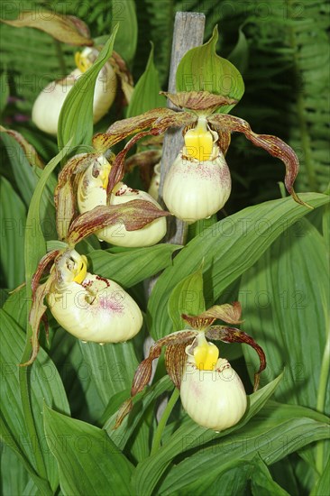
far object the point at (291,246) vs the spiraled maroon sepal at pixel (112,216): point at (291,246)
camera depth of the lady's slipper orchid flower at pixel (197,152) (inches): 27
the green pleated leaf at pixel (82,103) camera range (inches): 28
range to the wooden stake (inches): 29
the spiraled maroon sepal at pixel (112,216) to the wooden stake at pixel (173,136) dist (inches): 4
the point at (102,219) → the lady's slipper orchid flower at pixel (197,152) length (inches): 3
